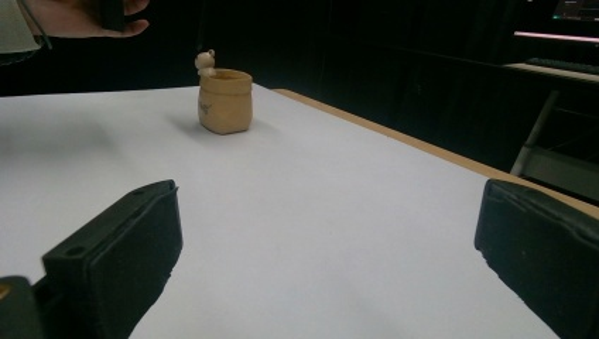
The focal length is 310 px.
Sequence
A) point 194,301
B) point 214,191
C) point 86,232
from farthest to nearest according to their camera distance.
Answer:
point 214,191
point 194,301
point 86,232

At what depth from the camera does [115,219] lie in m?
0.065

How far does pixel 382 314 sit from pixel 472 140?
6.689 feet

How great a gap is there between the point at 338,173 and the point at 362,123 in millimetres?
276

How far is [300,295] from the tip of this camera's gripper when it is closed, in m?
0.121

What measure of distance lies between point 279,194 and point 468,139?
196.9 cm

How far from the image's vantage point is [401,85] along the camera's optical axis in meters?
1.646

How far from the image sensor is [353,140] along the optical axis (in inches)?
18.57

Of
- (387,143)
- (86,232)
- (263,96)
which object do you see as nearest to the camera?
(86,232)

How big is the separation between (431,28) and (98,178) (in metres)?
1.780

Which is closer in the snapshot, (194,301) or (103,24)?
(194,301)

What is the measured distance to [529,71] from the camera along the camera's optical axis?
37.93 inches

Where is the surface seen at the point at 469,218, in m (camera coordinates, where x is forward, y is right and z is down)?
(0.312, 0.174, 0.050)

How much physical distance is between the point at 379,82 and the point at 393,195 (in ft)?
4.692

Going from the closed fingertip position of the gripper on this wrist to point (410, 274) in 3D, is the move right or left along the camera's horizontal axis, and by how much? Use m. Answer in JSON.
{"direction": "right", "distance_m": 0.076}

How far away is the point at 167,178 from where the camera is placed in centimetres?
31.7

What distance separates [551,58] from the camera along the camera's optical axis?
1.398 m

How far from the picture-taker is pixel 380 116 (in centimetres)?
174.5

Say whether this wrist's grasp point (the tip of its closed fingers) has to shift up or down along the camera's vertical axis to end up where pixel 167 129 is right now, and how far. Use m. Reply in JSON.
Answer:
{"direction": "up", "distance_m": 0.063}

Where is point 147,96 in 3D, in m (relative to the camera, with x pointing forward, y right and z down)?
(0.547, -0.271, -0.130)

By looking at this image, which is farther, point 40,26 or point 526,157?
point 526,157

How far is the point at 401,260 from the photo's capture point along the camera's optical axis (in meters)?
0.245

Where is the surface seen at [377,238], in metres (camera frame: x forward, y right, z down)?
(0.267, 0.069, 0.060)

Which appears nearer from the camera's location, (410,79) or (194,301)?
(194,301)

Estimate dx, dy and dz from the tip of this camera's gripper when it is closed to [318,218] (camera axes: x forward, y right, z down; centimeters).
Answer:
(17.2, 0.9, 3.9)

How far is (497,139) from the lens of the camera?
1.851 metres

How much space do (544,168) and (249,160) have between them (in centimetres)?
164.8
